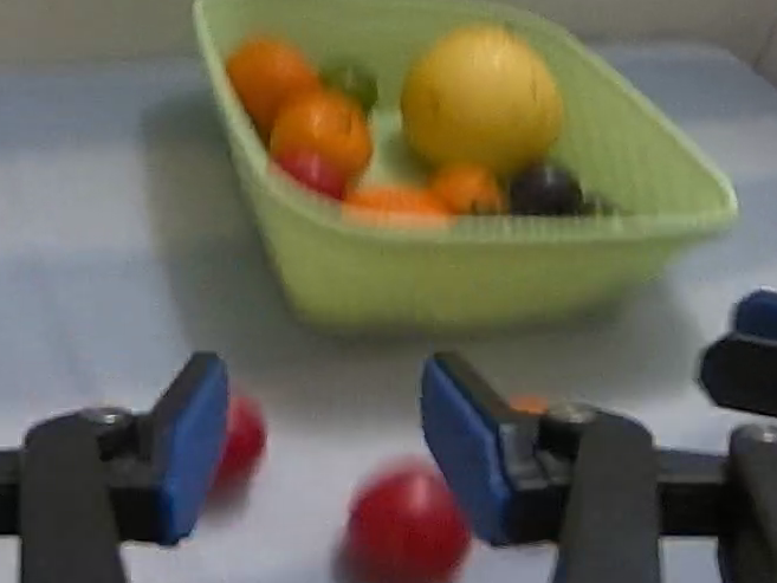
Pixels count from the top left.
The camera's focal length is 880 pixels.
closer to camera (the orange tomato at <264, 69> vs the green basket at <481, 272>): green basket
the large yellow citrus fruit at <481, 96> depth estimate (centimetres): 33.9
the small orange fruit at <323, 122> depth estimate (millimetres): 321
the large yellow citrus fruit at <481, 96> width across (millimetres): 63
